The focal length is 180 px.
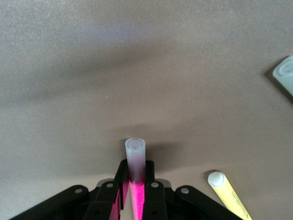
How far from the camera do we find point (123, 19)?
0.308 ft

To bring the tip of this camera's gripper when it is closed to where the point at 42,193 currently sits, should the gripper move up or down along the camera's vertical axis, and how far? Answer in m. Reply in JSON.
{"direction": "down", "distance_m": 0.023}

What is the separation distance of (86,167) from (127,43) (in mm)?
114

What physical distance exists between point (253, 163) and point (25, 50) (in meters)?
0.19

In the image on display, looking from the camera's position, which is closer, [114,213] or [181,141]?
[114,213]

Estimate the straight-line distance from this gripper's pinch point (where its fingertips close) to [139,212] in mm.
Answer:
36

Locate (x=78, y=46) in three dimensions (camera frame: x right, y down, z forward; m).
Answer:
(-0.040, -0.038, 0.102)

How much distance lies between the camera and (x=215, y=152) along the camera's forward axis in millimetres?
145

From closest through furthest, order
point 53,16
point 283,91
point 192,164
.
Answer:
point 53,16, point 283,91, point 192,164

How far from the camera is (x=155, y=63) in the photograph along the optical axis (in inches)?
4.20

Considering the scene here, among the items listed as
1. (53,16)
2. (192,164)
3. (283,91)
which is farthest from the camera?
(192,164)

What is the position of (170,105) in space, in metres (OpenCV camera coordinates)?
(0.015, -0.004, 0.123)

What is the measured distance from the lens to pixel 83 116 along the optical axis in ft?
0.42

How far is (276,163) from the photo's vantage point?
5.95 inches

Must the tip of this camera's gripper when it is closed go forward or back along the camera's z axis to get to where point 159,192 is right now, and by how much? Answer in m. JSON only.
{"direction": "back", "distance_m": 0.054}

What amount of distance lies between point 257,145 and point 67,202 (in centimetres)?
14.1

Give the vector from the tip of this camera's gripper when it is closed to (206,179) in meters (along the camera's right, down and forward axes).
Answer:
(0.065, 0.001, 0.000)

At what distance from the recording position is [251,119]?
0.13 m

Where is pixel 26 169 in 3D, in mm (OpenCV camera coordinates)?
(-111, 53, 161)

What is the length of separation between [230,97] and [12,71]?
5.55 inches

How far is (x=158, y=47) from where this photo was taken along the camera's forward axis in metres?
0.10

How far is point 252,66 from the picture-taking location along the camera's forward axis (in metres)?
0.11

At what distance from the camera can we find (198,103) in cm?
12.1

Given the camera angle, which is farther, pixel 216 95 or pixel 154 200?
pixel 216 95

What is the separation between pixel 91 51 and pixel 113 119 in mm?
49

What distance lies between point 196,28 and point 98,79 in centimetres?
6.5
